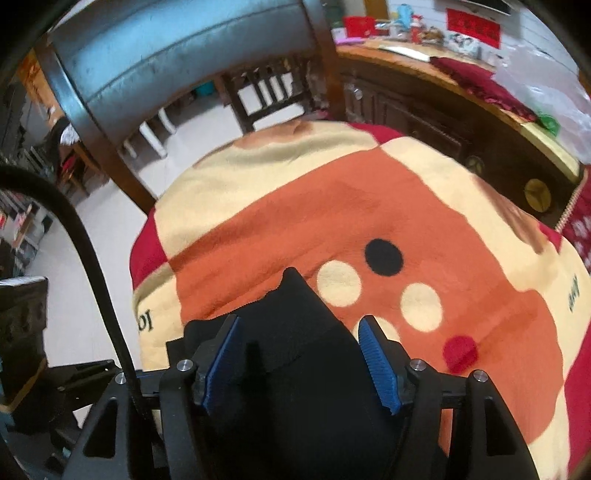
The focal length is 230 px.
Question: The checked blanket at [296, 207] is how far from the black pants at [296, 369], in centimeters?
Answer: Around 13.5 centimeters, point to point.

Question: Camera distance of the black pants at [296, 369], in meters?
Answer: The camera is 0.117 meters from the black pants at [296, 369].

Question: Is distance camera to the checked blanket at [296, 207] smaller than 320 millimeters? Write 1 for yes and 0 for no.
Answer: 1

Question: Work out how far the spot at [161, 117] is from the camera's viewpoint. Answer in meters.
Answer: Depth: 1.315 meters.

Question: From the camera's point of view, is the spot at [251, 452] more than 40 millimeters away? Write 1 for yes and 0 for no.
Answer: 1

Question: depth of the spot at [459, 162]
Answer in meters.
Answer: About 0.478 meters from the camera.

